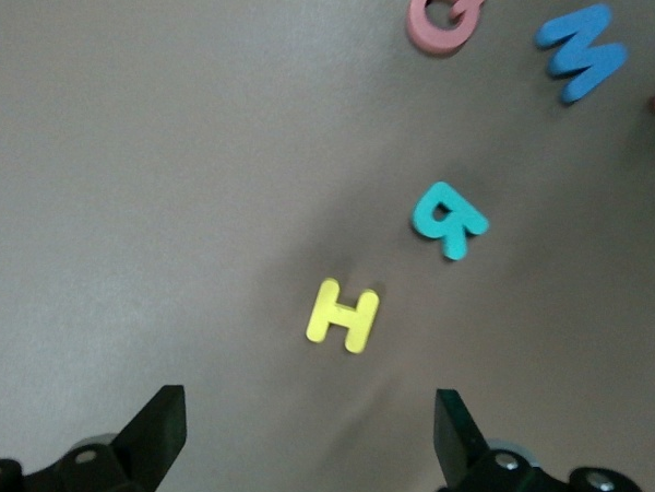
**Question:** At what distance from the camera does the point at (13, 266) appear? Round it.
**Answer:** Approx. 21cm

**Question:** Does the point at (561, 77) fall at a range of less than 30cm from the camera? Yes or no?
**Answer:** Yes

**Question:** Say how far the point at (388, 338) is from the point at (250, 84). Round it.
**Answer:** Approx. 14cm

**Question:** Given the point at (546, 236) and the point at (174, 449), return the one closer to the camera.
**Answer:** The point at (174, 449)

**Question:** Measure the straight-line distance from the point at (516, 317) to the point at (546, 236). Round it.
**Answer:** Approx. 4cm

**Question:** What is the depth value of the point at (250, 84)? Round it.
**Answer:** Approx. 20cm

